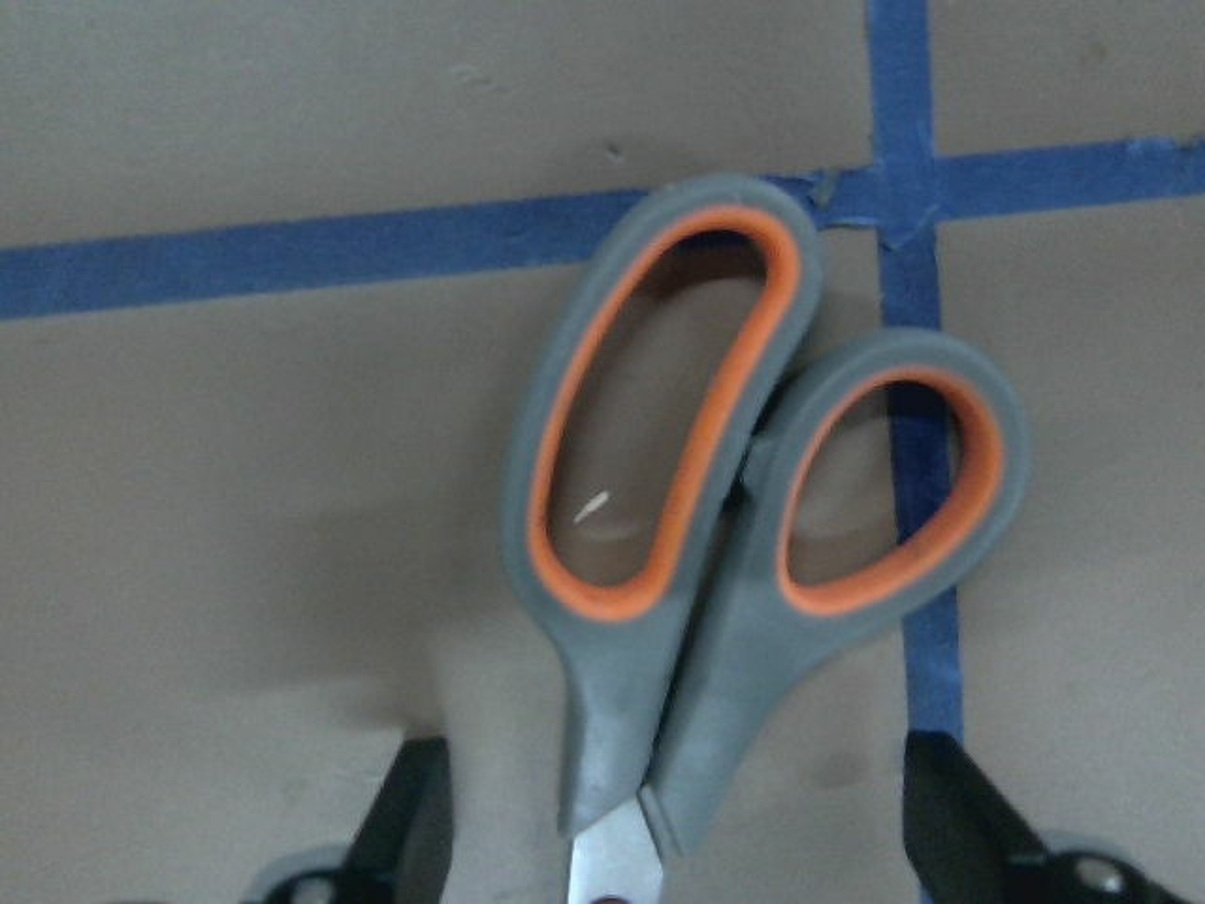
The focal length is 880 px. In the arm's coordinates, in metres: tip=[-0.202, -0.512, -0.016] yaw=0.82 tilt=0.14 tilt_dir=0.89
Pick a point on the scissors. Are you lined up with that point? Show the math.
Scissors: at (718, 658)
Where the gripper would land: (670, 767)
Offset right in the image ≈ 0.005 m
Offset up in the image ≈ 0.025 m
Image right, in the arm's axes = (cos(yaw), sin(yaw)) = (cos(0.82), sin(0.82)) = (0.682, 0.731)
Image up, in the arm's axes = (-sin(yaw), cos(yaw)) = (-0.731, 0.682)
Move = offset right × image right + offset up × image up = 0.005 × (0.682, 0.731) + 0.025 × (-0.731, 0.682) = (-0.015, 0.021) m
Target = tip + move = (-0.202, -0.512) + (-0.015, 0.021) = (-0.217, -0.491) m
Distance to move = √((-0.015)² + 0.021²) = 0.026 m
Lined up (within 0.02 m)? 0.026 ≥ 0.02, so no
